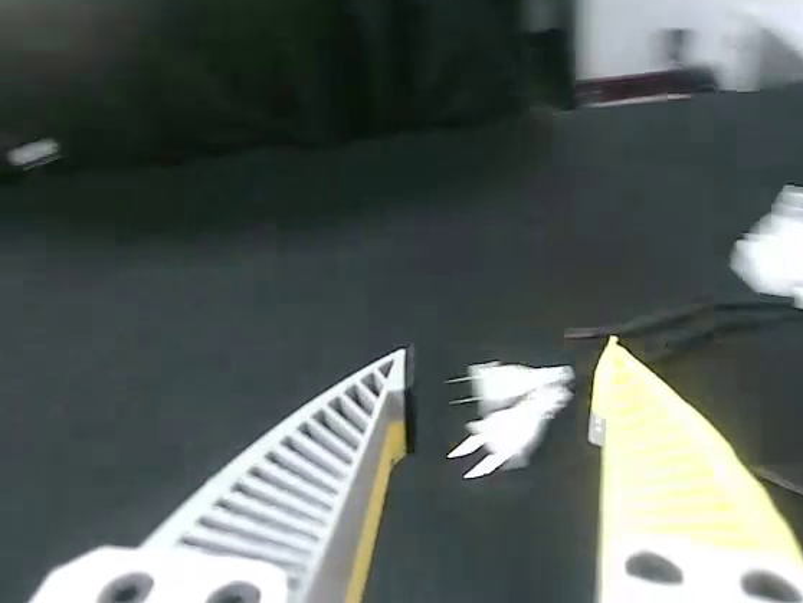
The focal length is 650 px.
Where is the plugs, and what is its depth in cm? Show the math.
Location: (511, 409)
Endpoints: (508, 469), (514, 364)
Span in pixels = √((514 − 508)² + (469 − 364)²) = 105 px
Actual span ≈ 4.9 cm
Distance = focal length × actual span ÷ span in pixels = 650 × 4.9 ÷ 105 = 30.3 cm
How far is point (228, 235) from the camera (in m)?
0.416
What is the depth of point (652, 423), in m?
0.105
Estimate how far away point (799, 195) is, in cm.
39.9
